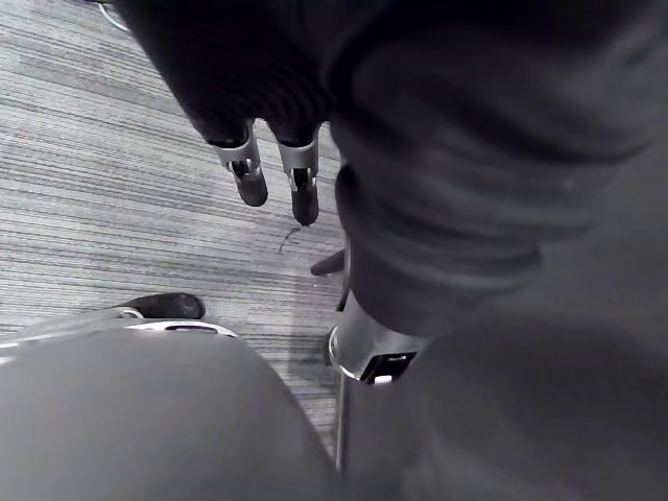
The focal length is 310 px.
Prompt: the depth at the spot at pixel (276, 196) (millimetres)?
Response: Approximately 612 mm.

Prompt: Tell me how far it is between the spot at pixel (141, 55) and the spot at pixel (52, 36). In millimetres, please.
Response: 120 mm or so.

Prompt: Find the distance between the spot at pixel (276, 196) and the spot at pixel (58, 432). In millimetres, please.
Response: approx 550 mm

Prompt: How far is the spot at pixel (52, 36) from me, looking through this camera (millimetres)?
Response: I'd estimate 479 mm.

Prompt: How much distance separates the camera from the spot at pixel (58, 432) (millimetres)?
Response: It's roughly 93 mm from the lens.

